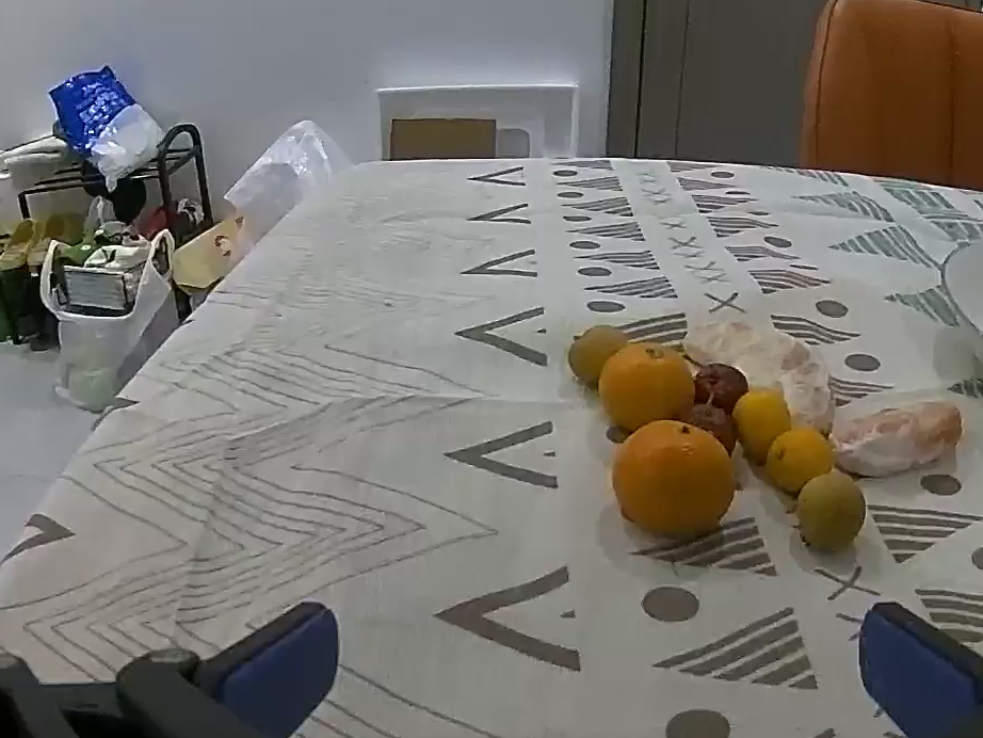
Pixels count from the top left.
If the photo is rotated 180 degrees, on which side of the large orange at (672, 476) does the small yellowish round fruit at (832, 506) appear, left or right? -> Left.
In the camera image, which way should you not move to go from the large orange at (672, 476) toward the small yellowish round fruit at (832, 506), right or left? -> Left.
